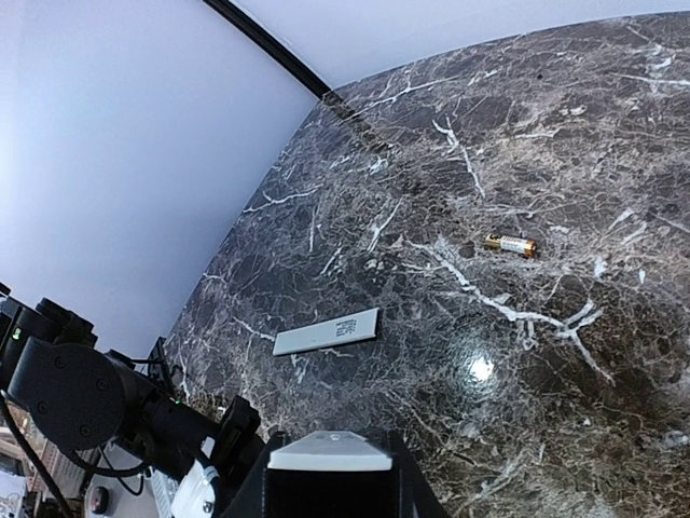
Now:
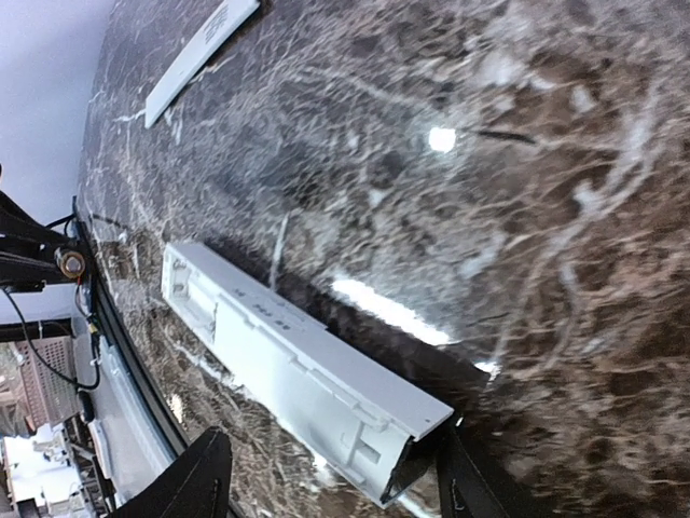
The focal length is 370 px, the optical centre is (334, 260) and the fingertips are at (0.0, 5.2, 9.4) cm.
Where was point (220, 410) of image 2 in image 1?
out of view
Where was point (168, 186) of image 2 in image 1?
[283, 404]
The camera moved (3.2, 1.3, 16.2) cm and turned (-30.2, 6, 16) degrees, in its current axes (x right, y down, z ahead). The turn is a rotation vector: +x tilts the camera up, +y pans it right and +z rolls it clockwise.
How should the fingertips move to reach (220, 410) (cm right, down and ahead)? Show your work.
In image 1: out of view, so can't triangulate
Depth by eye: about 18.8 cm
Right of the camera: about -6.4 cm
Down from the camera: about 8.4 cm
From the fingertips = (right, down, depth) - fingertips = (-6.4, 8.4, 18.8) - (0.0, 5.2, 9.4) = (-6.4, 3.2, 9.4) cm
Between the fingers? no
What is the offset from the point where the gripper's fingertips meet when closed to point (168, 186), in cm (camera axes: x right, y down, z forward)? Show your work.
In image 1: (283, 404)
Lens distortion: too large to triangulate
Depth by eye: about 22.2 cm
Right of the camera: about -10.8 cm
Down from the camera: about -4.8 cm
From the fingertips = (right, down, depth) - fingertips = (-10.8, -4.8, 22.2) - (0.0, 5.2, 9.4) = (-10.8, -10.0, 12.8) cm
Between the fingers? no
